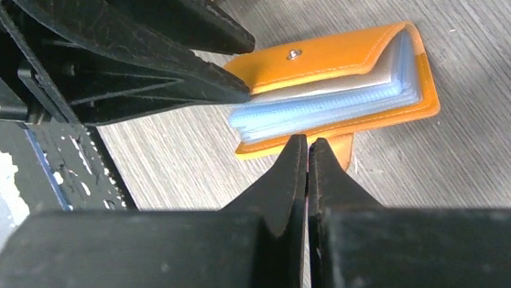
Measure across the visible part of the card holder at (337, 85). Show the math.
Actual size ≈ 10.1 cm
Edges: (231, 123), (433, 82)
Apparent size = √((433 - 231)² + (123 - 82)²) = 206 px
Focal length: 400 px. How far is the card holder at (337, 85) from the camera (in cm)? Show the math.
Distance = focal length × actual size / apparent size = 400 × 10.1 / 206 = 19.6 cm
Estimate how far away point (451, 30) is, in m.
0.22
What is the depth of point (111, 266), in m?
0.03
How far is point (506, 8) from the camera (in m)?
0.21
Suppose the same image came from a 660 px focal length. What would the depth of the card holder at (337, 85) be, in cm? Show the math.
Distance = focal length × actual size / apparent size = 660 × 10.1 / 206 = 32.4 cm
